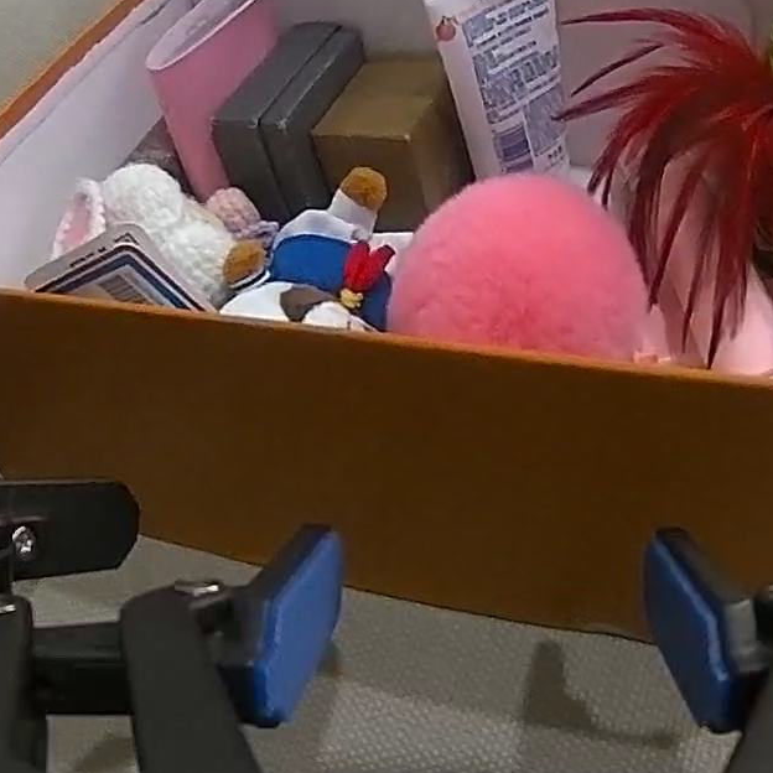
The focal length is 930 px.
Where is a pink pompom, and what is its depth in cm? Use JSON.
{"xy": [519, 266], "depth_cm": 29.4}
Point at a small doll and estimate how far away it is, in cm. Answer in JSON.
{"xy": [315, 266], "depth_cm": 30.9}
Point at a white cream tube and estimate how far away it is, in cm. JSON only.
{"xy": [507, 56], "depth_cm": 34.6}
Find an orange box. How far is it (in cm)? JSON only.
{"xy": [439, 471], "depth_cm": 22.0}
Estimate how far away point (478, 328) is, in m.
0.29
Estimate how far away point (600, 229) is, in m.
0.30
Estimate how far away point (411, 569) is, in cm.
26.5
